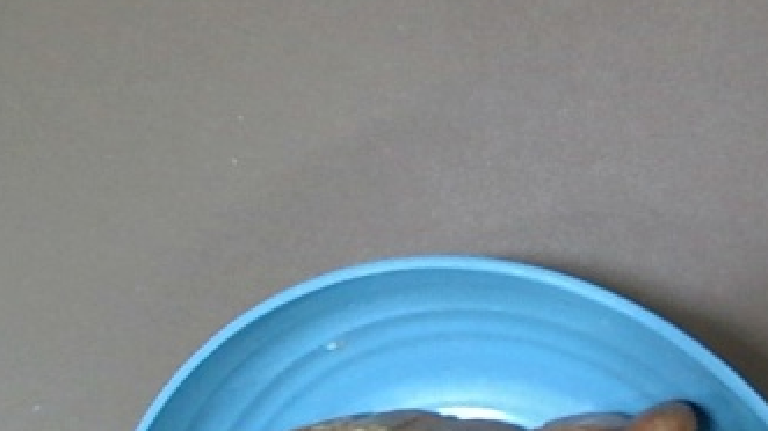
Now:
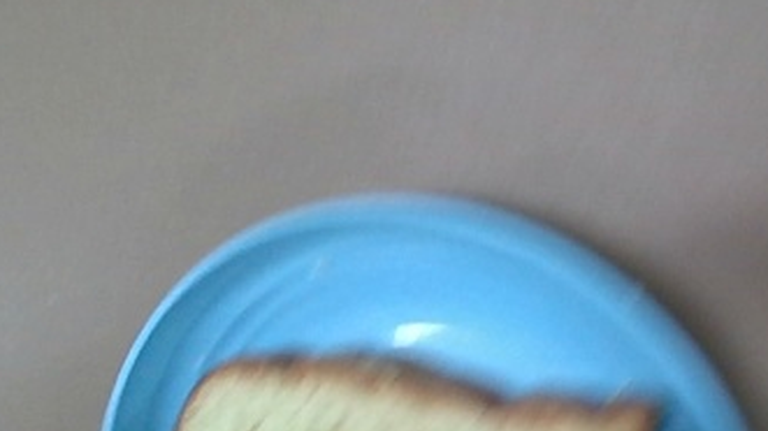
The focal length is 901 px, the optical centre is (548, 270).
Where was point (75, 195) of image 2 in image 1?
[63, 291]
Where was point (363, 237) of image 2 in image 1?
[382, 305]
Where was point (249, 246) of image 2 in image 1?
[255, 324]
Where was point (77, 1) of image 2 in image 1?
[66, 83]
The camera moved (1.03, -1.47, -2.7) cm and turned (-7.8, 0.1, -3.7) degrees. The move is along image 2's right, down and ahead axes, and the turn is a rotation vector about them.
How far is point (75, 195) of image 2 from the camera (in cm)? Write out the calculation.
In image 1: (63, 291)
Lens distortion: small
Corrected for the turn = (63, 291) rotated by (7.8, -0.1, 3.7) degrees = (60, 136)
Disparity in y = 136 - 195 = -59 px
Pixels from centre = 136 - 270 = -134 px
Depth = (focal length * move down - pixels from centre * move ahead) / disparity = (901 * (-1.47) - (-134) * (-2.7)) / (-59) = (-1324.47 - 361.8) / (-59) = -1686.27 / (-59) = 28.6 cm
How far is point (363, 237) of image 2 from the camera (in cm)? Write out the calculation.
In image 1: (382, 305)
Lens distortion: small
Corrected for the turn = (382, 305) rotated by (7.8, -0.1, 3.7) degrees = (382, 171)
Disparity in y = 171 - 237 = -66 px
Pixels from centre = 171 - 270 = -99 px
Depth = (focal length * move down - pixels from centre * move ahead) / disparity = (901 * (-1.47) - (-99) * (-2.7)) / (-66) = (-1324.47 - 267.3) / (-66) = -1591.77 / (-66) = 24.1 cm
